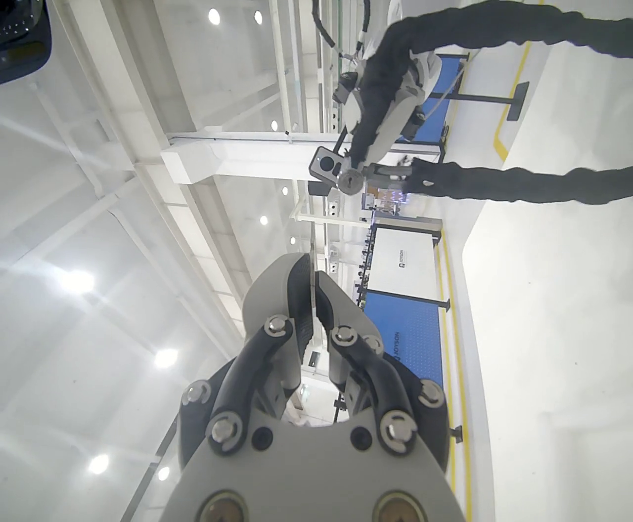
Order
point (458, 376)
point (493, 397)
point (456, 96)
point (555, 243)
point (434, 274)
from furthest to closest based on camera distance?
point (434, 274) → point (458, 376) → point (456, 96) → point (493, 397) → point (555, 243)

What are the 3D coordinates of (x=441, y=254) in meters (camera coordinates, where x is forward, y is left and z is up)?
(3.522, -1.954, 0.258)

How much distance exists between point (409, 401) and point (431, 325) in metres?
3.285

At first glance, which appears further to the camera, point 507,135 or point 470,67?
point 470,67

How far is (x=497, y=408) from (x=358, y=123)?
0.555 m

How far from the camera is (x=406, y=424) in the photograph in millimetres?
59

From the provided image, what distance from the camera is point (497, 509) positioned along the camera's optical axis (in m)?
0.340

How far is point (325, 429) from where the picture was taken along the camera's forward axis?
6.1 cm

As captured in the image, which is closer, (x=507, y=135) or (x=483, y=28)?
(x=483, y=28)

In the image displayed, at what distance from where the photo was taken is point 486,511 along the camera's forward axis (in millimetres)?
1388

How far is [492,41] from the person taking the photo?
121 millimetres

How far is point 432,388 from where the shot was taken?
2.87 inches

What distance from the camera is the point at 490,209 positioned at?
0.620 m

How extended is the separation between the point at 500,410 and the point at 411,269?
326.7cm

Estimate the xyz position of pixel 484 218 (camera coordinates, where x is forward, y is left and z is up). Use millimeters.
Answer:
(650, -487, 149)

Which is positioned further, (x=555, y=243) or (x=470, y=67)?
(x=470, y=67)

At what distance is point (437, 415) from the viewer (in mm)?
66

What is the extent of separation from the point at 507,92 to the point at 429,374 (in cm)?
287.0

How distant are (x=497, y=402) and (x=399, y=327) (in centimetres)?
262.9

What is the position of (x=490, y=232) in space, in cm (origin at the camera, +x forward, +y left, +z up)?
(59.8, -46.3, 10.1)

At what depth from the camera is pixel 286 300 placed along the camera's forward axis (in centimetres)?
10.0

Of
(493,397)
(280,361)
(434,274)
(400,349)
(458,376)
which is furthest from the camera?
(434,274)

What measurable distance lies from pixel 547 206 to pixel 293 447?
1.833 ft
